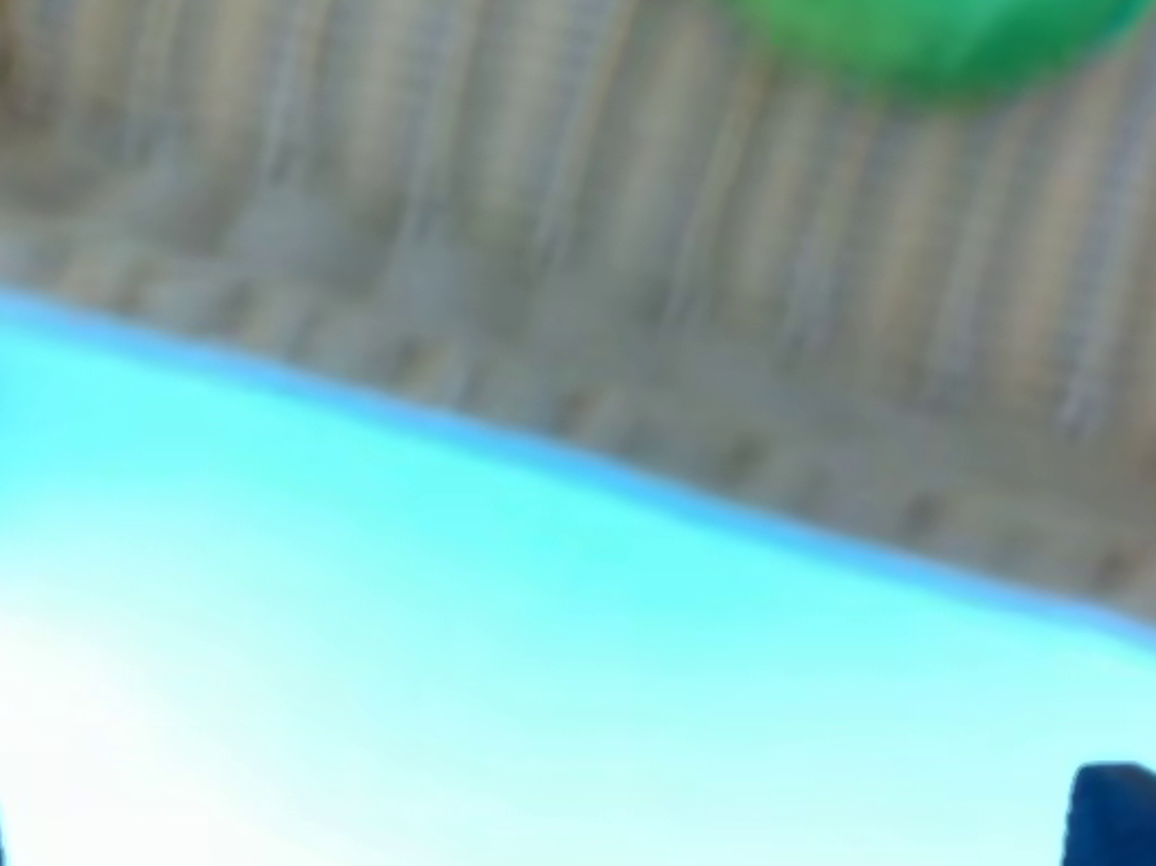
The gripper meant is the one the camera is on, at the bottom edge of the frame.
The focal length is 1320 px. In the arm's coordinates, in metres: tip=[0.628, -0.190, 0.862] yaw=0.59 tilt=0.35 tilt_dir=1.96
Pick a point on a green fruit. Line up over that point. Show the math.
Green fruit: at (908, 29)
Where the gripper would land: (461, 643)
Gap right in the image ≈ 0.064 m
Gap up in the image ≈ 0.097 m
Image right, in the arm's axes = (cos(yaw), sin(yaw)) = (cos(0.59), sin(0.59)) = (0.831, 0.556)
Image up, in the arm's axes = (-sin(yaw), cos(yaw)) = (-0.556, 0.831)
Move = gap right × image right + gap up × image up = 0.064 × (0.831, 0.556) + 0.097 × (-0.556, 0.831) = (-0.001, 0.116) m
New position = tip + move = (0.628, -0.190) + (-0.001, 0.116) = (0.627, -0.074) m
Distance to move = √((-0.001)² + 0.116²) = 0.116 m
Lined up before the move (within 0.02 m)? 0.116 ≥ 0.02, so no
